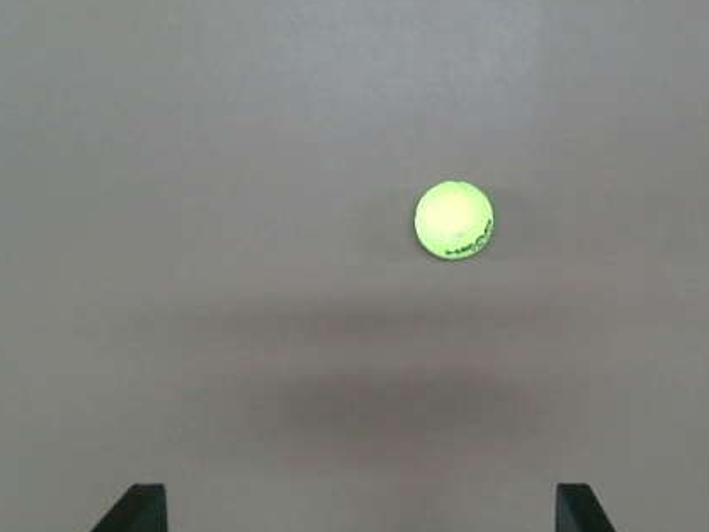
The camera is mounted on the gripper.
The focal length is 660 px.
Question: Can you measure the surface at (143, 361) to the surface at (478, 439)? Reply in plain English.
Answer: approx 32.3cm

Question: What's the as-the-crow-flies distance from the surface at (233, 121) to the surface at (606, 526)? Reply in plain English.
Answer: My estimate is 51.9cm.

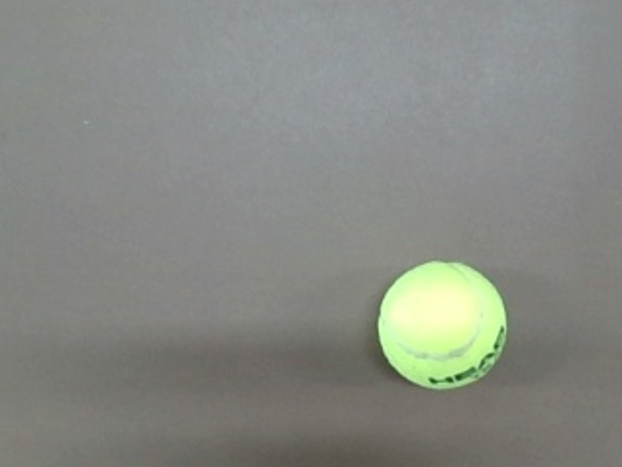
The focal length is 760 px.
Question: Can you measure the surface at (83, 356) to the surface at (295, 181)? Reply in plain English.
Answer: approx 15.6cm

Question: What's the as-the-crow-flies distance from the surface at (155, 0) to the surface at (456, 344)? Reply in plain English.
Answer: My estimate is 24.5cm.

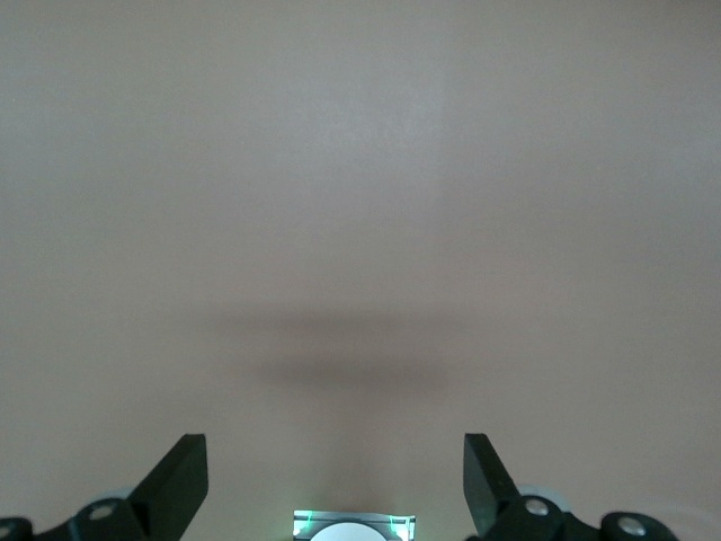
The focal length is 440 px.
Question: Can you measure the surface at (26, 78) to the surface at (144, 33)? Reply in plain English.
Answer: approx 17.0cm

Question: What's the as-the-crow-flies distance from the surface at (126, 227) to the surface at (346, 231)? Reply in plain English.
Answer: My estimate is 30.9cm.

